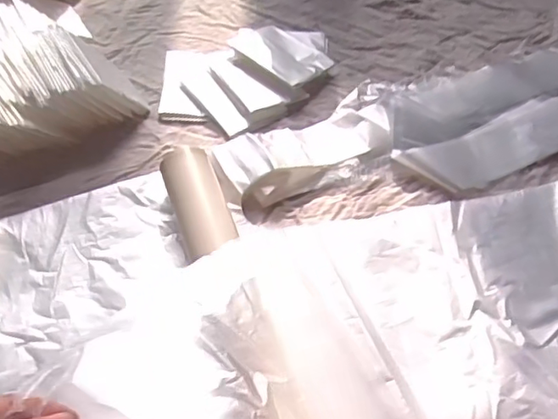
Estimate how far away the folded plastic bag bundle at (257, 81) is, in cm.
53.7
